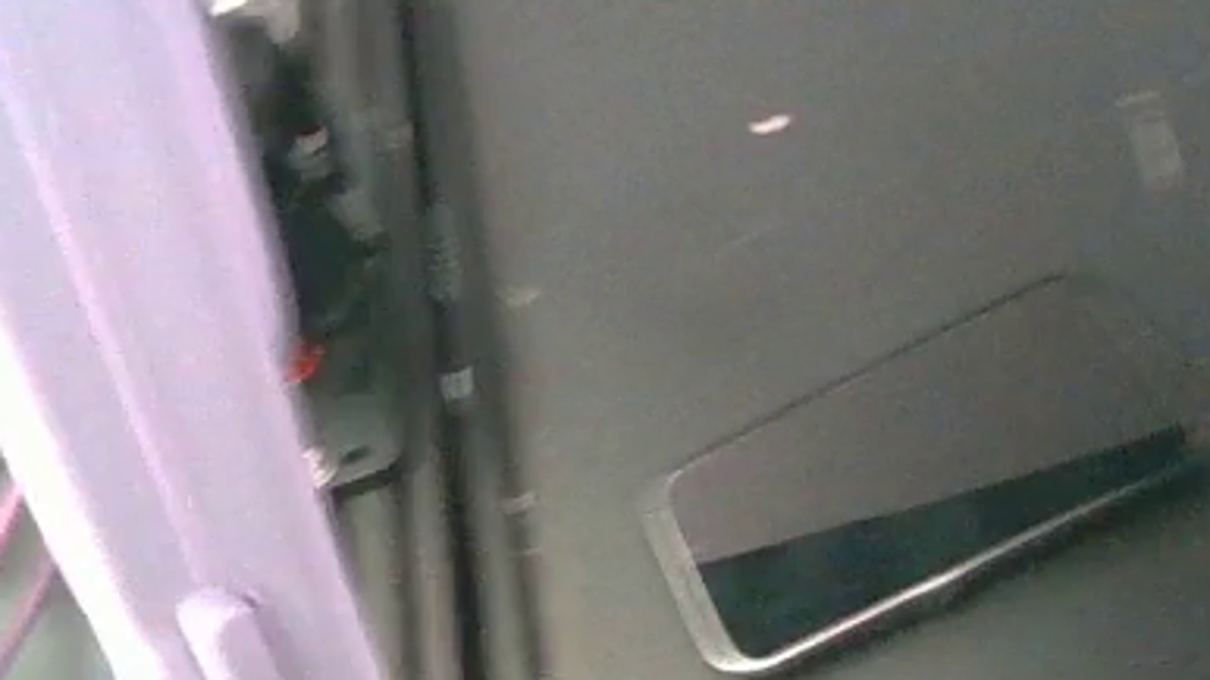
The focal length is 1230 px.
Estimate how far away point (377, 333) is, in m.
0.48
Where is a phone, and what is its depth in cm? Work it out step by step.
Position in the image: (1004, 430)
Edges: (681, 601), (1174, 348)
Size in pixels = sqrt((1174 - 681)^2 + (601 - 348)^2) = 554 px
Actual size ≈ 15.6 cm
Depth = focal length * actual size / size in pixels = 1230 * 15.6 / 554 = 34.6 cm
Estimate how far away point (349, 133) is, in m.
0.56
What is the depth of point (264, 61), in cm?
40.1
